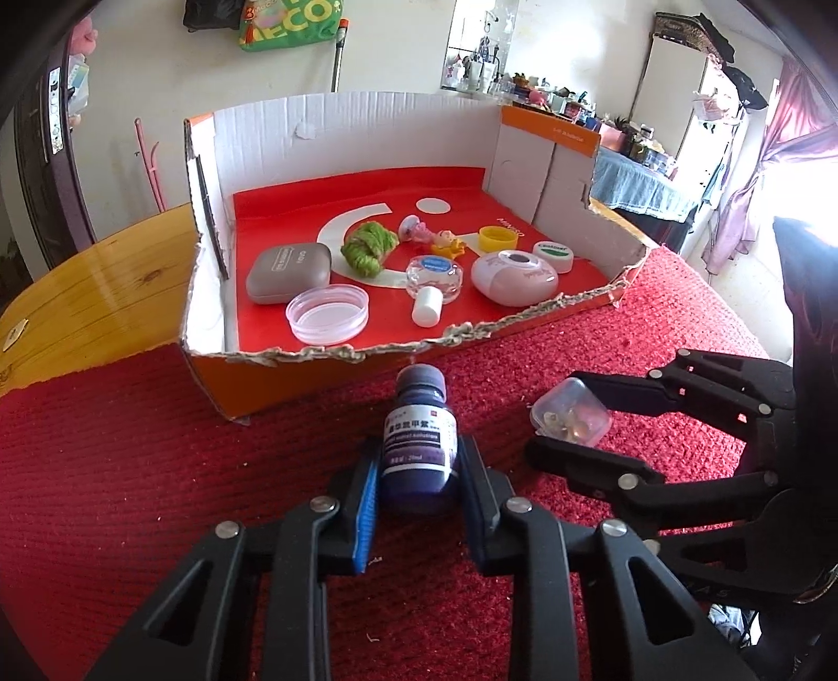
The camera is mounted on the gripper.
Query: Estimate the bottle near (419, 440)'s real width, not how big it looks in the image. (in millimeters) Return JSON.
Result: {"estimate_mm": 27}
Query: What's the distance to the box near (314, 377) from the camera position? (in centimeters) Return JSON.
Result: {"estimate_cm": 12.1}
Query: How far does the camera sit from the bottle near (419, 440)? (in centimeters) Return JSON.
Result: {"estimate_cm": 10.5}
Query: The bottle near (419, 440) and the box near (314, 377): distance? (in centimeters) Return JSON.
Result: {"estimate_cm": 4.9}
